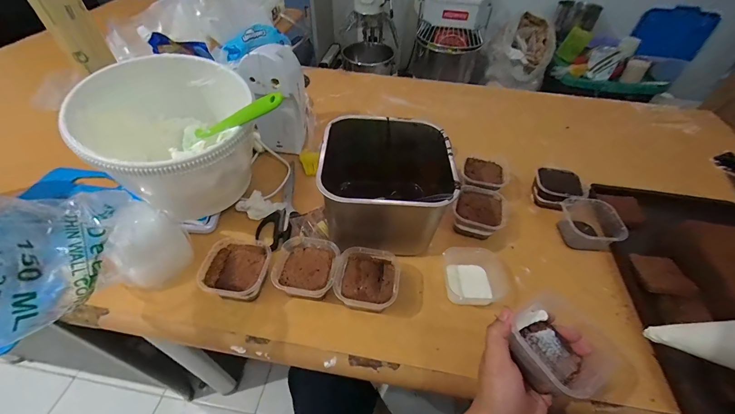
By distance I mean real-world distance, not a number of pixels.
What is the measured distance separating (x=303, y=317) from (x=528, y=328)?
0.844 ft

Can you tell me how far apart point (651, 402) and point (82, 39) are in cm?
96.1

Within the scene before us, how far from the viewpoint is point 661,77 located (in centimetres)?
198.7

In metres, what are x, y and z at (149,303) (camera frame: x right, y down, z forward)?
(-0.279, 0.122, 0.398)

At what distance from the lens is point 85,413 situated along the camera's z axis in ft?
3.319

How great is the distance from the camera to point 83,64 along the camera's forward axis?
543mm

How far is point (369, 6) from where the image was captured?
163.9cm

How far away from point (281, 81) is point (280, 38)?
391 millimetres

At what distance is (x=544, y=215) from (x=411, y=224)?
25.5cm

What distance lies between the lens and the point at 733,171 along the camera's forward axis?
0.629 metres

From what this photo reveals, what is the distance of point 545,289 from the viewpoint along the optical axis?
43.8 centimetres

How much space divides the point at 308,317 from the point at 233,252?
131 millimetres

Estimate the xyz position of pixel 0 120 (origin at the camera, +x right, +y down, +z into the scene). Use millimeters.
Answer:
(-647, -152, 550)

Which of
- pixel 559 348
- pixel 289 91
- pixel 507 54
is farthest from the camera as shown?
pixel 507 54

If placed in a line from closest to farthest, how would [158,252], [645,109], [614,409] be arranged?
[614,409] → [158,252] → [645,109]

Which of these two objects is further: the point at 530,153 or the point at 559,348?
the point at 530,153

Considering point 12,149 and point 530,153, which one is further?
point 530,153

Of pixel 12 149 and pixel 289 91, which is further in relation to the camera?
pixel 12 149

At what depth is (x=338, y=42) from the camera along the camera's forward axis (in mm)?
2200

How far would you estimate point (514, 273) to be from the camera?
1.476 ft

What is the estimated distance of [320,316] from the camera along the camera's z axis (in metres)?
0.399

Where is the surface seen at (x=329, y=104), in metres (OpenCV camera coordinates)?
(-0.092, -0.250, 0.757)

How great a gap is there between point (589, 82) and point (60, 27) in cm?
207.3
